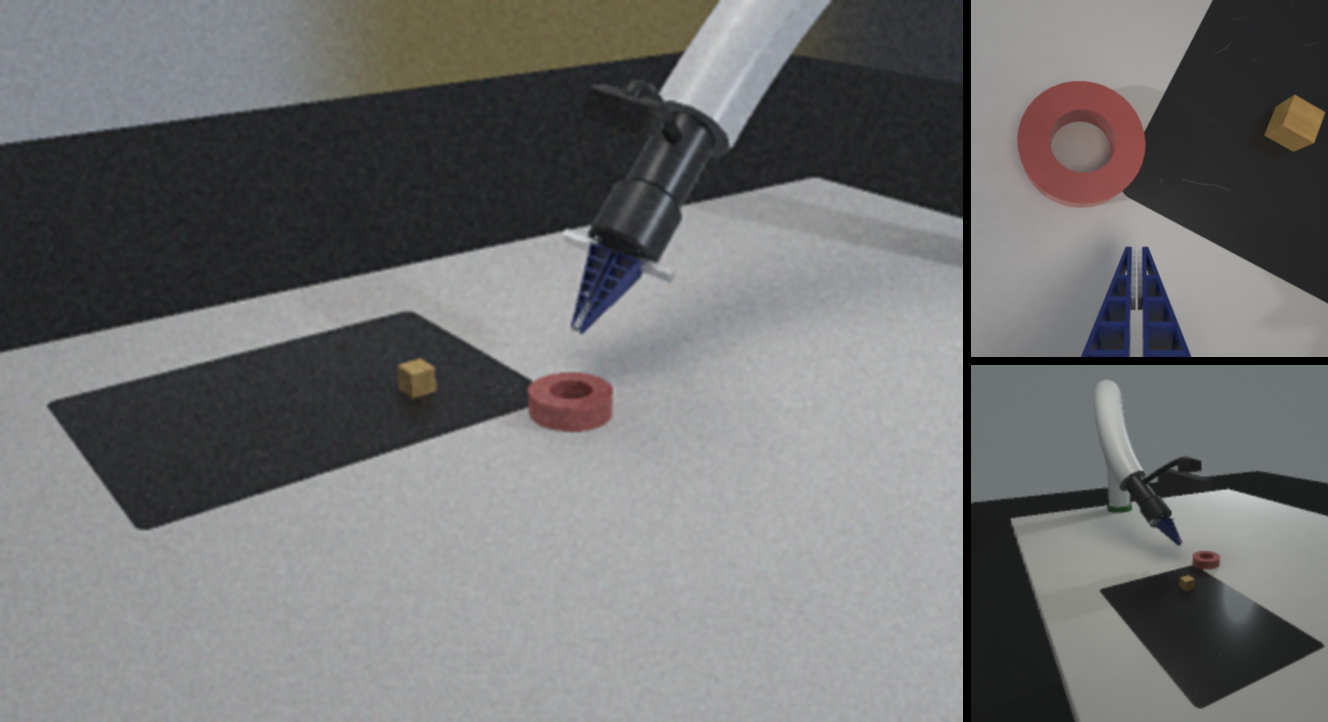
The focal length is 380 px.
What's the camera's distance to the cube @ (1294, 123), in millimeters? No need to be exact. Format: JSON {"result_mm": 212}
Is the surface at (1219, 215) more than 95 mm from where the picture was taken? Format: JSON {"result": true}
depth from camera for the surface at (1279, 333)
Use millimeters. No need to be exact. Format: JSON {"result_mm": 210}
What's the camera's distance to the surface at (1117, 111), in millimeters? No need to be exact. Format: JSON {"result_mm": 191}
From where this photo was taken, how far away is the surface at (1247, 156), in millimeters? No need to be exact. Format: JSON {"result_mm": 225}
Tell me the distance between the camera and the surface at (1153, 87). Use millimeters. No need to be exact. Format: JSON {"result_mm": 219}
